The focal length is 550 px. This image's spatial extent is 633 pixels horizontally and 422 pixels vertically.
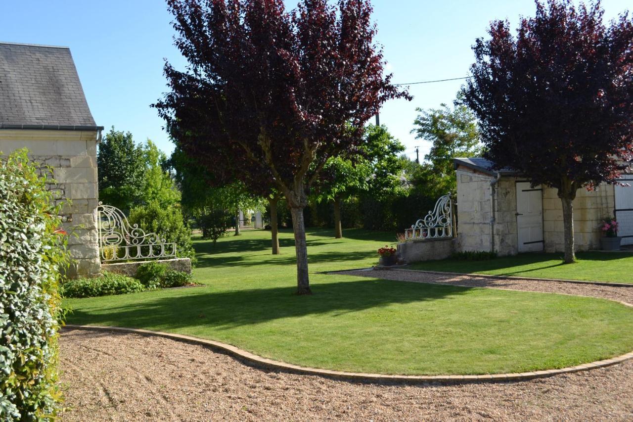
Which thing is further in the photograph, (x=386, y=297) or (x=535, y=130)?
(x=535, y=130)

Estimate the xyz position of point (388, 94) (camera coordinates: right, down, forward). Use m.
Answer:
(1.39, -2.25, 10.57)

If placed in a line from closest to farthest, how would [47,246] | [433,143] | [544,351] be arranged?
[47,246] < [544,351] < [433,143]

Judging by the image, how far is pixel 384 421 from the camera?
4324 mm

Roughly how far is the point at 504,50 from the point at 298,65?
7229 millimetres

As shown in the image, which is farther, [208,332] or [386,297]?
[386,297]

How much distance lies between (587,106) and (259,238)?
2358 centimetres

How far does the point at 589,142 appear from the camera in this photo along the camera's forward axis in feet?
43.8

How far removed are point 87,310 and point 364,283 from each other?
585cm

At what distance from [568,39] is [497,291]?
7107 millimetres

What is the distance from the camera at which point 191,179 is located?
83.5ft

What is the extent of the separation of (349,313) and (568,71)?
9.13m

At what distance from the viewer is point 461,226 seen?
661 inches

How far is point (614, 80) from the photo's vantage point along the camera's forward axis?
43.3 ft

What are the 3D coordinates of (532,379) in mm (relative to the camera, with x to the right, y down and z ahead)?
(2044, 1589, 5160)

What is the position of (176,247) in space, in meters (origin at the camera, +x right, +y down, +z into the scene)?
(-3.47, 0.91, 13.52)

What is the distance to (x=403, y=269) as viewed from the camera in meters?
15.0

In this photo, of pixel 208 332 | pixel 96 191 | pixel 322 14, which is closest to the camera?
pixel 208 332

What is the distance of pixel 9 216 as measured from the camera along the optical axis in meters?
3.39

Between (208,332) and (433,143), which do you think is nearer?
(208,332)

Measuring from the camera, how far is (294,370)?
5.64 metres

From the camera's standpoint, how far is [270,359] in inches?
236

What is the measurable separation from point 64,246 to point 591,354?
17.1 ft
